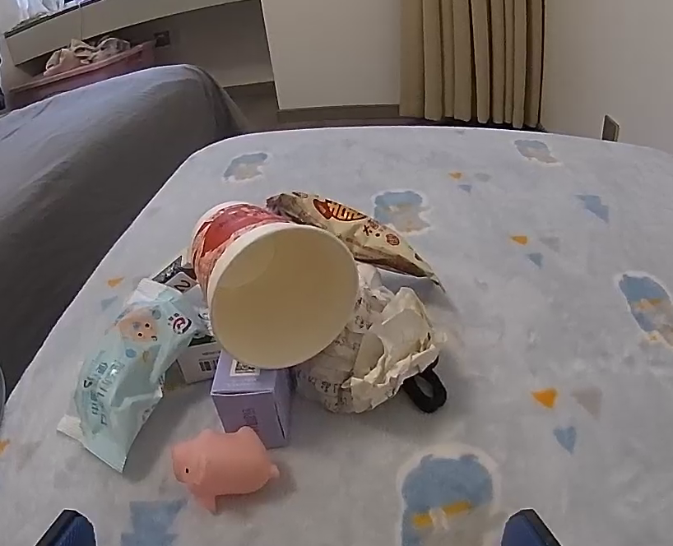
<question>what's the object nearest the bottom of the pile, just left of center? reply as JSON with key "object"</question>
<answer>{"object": "pink pig toy"}</answer>
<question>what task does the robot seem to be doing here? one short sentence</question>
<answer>It looks set to pick items out of a cluttered pile, though nothing is gripped yet.</answer>
<question>What's the distance to the surface at 670,534 from the camera position in mm? Roughly is fine. Reply in plain English.</question>
<answer>It's roughly 187 millimeters from the lens.</answer>
<question>What depth does the camera see the paper cup @ 272,289 at in mm? Roughly is fine. Reply in plain English.</question>
<answer>Depth: 225 millimeters.</answer>
<question>How far away does the surface at 526,143 sit from the point where this was shot in mm? Roughly is fine. Reply in plain English.</question>
<answer>The camera is 599 millimeters from the surface at 526,143.</answer>
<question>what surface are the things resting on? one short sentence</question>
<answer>They're on a soft, pale blue cloth with bear and triangle prints.</answer>
